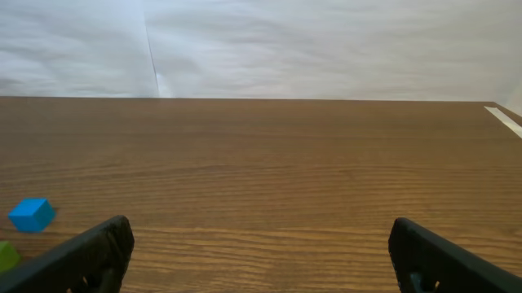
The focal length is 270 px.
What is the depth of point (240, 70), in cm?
59.9
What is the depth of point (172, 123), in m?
0.531
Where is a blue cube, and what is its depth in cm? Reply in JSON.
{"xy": [33, 213], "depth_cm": 29.4}
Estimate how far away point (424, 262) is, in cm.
7.6
